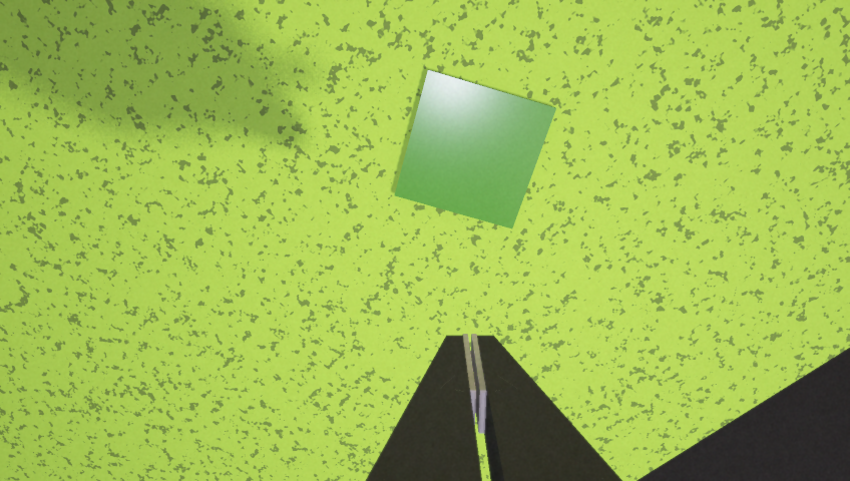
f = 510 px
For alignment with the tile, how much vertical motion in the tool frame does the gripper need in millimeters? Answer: Moving 29 millimeters up aligns it.
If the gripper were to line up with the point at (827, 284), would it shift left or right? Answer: Easy: right.
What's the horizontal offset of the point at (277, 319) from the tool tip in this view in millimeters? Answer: Looks like 85 millimeters to the left.
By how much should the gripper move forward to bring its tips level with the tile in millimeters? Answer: 108 millimeters along the approach axis.
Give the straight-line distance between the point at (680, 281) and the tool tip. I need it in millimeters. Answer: Around 155 millimeters to the point at (680, 281).
